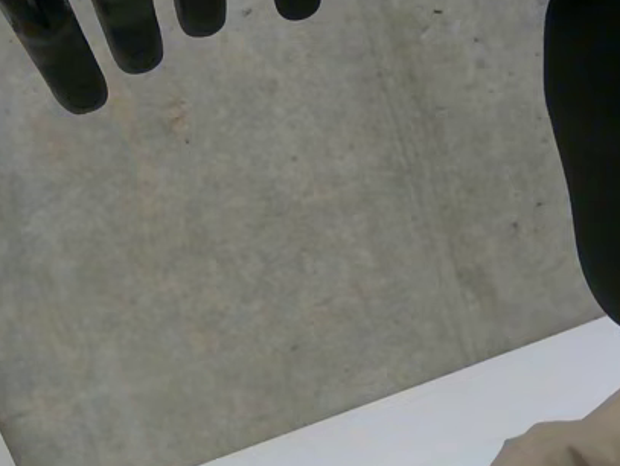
Please report the distance between the lens and point (419, 128). -> about 70.8 cm
I need to know if point (526, 213) is closer than 40 cm to the camera. -> no
What is the depth value of point (431, 311)? -> about 74.1 cm
Quick one: depth of point (148, 459)? -> about 72.6 cm
